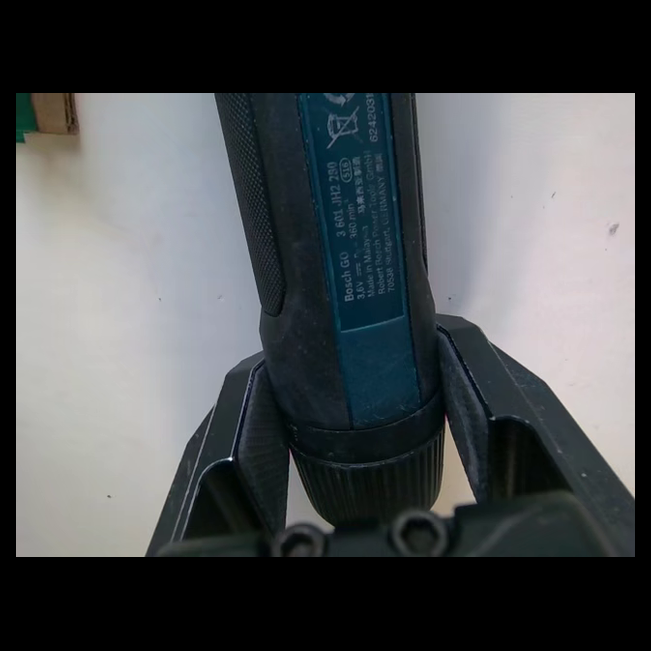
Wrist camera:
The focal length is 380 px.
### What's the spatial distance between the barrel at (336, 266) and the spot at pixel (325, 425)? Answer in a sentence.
The straight-line distance between the barrel at (336, 266) and the spot at pixel (325, 425) is 3.2 centimetres.

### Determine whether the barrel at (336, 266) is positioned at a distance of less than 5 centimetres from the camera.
Nope

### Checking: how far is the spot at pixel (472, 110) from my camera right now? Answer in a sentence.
In camera coordinates, the spot at pixel (472, 110) has a depth of 8.3 centimetres.

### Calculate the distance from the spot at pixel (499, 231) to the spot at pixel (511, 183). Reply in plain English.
Straight-line distance, the spot at pixel (499, 231) to the spot at pixel (511, 183): 1.2 centimetres.

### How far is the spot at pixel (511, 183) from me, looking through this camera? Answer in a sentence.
The spot at pixel (511, 183) has a depth from the camera of 9.0 centimetres.

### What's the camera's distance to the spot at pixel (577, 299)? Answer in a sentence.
Looking through the camera, the spot at pixel (577, 299) is about 10.2 centimetres away.

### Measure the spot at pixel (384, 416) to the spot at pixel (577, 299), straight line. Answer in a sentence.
A straight line from the spot at pixel (384, 416) to the spot at pixel (577, 299) would be 6.8 centimetres long.

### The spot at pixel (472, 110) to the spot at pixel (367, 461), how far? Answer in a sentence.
The spot at pixel (472, 110) and the spot at pixel (367, 461) are 8.0 centimetres apart.

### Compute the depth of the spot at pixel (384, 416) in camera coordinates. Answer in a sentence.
Seen from the camera, the spot at pixel (384, 416) lies at a depth of 7.4 centimetres.

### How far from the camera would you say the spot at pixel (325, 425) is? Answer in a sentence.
The distance from the camera to the spot at pixel (325, 425) is 7.6 centimetres.

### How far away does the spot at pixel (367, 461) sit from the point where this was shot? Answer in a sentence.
The estimated depth of the spot at pixel (367, 461) from the camera is 7.7 centimetres.

